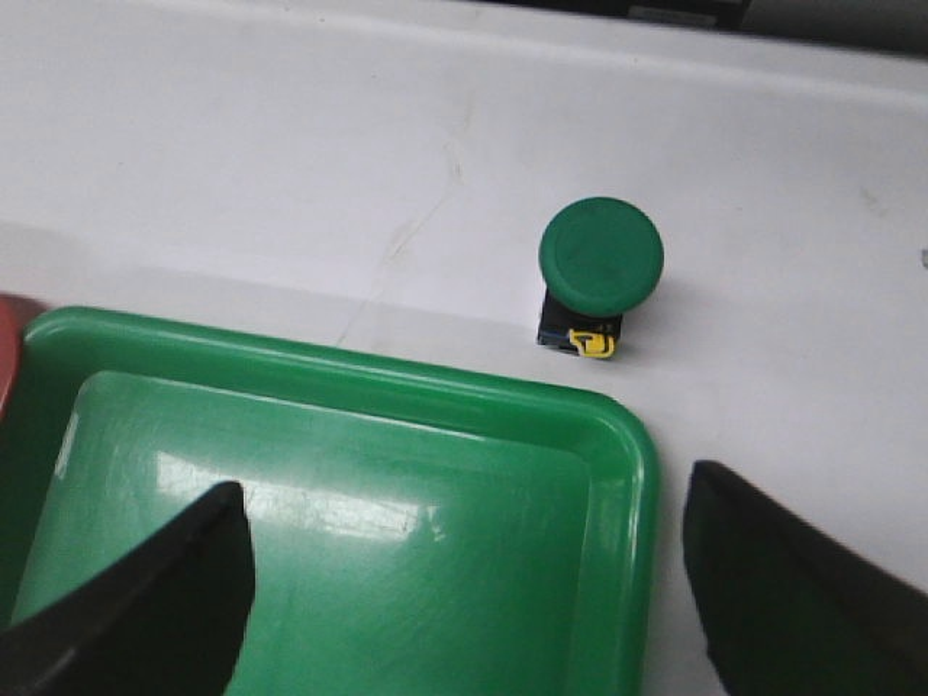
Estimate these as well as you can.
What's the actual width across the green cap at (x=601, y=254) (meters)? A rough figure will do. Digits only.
0.04

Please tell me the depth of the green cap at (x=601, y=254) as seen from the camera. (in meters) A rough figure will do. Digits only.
0.23

